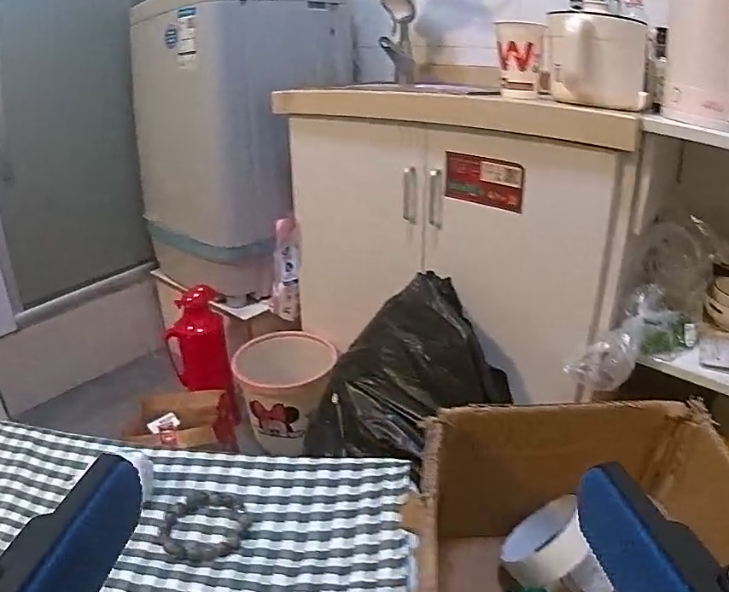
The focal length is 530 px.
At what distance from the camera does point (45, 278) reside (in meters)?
1.30

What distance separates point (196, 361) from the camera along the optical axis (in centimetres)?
119.6

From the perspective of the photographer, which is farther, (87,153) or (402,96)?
(87,153)

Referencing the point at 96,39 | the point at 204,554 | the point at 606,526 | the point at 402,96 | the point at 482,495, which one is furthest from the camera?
the point at 96,39

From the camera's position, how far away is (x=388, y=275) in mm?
1028

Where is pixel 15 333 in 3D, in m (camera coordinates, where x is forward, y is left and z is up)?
(1.248, 0.978, -0.099)

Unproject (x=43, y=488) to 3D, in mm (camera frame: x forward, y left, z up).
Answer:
(419, 312, -185)

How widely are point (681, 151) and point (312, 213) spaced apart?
31.08 inches

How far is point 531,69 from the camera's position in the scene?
750mm

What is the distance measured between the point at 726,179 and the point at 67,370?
1.77 metres

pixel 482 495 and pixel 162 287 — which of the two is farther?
pixel 162 287

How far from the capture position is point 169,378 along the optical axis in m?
1.50

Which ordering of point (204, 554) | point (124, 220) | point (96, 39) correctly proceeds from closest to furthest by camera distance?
point (204, 554), point (96, 39), point (124, 220)

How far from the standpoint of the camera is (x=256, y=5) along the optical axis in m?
1.03

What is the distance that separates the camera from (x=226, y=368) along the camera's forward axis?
4.115 feet

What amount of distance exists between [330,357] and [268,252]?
299mm

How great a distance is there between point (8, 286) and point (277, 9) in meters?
1.01

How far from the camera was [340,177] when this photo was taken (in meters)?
1.03

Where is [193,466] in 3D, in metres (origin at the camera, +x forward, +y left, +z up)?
(0.463, 0.162, -0.160)

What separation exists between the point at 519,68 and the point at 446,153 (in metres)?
0.19

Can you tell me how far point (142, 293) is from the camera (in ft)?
5.05

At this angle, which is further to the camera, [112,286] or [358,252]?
[112,286]

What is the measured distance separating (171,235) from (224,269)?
0.759ft
